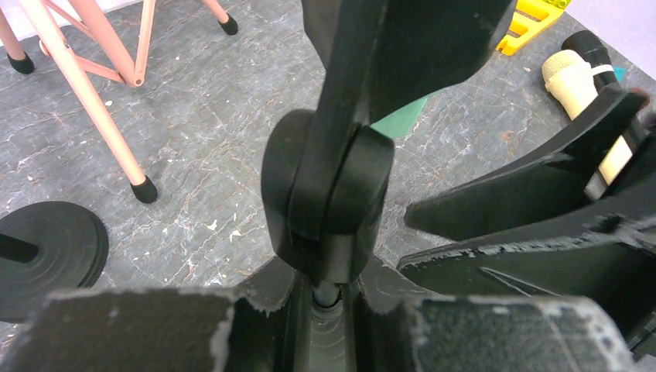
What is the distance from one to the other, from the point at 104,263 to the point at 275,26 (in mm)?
351

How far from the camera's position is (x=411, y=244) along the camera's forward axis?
338 millimetres

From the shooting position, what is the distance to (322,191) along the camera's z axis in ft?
0.202

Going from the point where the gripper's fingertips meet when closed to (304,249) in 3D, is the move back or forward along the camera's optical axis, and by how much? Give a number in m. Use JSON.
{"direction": "back", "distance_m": 0.078}

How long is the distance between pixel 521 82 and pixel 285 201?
48.0 centimetres

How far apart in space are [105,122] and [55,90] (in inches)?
7.57

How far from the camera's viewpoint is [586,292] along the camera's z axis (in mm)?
123

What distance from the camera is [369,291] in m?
0.074

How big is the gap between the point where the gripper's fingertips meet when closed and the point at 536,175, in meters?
0.108

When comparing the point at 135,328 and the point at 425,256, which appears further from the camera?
the point at 425,256

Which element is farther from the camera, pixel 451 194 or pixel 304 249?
pixel 451 194

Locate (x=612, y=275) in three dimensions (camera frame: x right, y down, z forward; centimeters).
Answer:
(9.9, 3.1, 11.7)

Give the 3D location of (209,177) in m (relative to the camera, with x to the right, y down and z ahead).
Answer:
(-0.132, -0.011, 0.355)

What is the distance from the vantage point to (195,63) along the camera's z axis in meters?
0.419

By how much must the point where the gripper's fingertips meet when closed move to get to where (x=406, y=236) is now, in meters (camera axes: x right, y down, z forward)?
(0.077, 0.032, 0.192)

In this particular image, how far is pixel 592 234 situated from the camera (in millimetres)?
112

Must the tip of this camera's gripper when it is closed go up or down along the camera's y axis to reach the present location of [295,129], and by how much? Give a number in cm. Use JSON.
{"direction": "up", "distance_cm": 3.0}

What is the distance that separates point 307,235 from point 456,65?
0.142 feet

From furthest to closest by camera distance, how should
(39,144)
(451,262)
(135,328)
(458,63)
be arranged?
(39,144)
(451,262)
(458,63)
(135,328)

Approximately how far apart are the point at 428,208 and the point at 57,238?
32.4cm

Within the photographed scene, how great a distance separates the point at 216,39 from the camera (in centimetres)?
43.8

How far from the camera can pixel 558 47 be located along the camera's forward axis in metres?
0.478

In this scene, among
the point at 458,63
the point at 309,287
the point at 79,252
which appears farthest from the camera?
the point at 79,252

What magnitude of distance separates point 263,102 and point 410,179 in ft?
0.639

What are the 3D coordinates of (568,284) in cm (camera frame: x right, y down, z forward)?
(8.8, 3.6, 12.4)

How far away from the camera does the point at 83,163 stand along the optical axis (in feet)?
1.154
